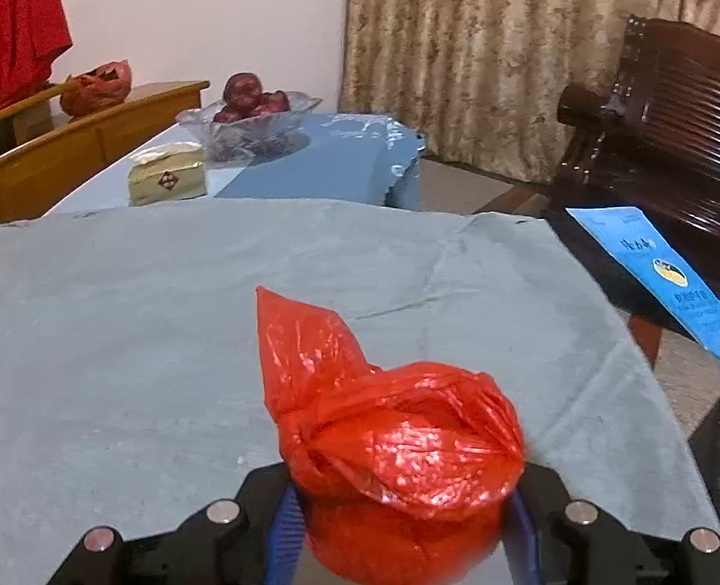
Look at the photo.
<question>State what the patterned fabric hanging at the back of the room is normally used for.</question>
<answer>covering a window</answer>
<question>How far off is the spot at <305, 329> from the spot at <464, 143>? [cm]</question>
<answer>It comes to 227.6 centimetres.</answer>
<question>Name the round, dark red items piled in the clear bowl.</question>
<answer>red fruit, likely apples</answer>
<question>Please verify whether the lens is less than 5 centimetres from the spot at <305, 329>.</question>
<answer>No</answer>
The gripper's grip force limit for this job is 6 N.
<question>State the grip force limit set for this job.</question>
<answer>6 N</answer>
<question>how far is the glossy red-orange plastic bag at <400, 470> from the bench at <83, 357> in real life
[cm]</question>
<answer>About 35.1 centimetres.</answer>
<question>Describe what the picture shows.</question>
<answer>A gripper holds a knotted red plastic bag above a grey cloth-covered surface, with a bowl of fruit, a tissue pack, patterned curtains and dark wooden seating in the background.</answer>
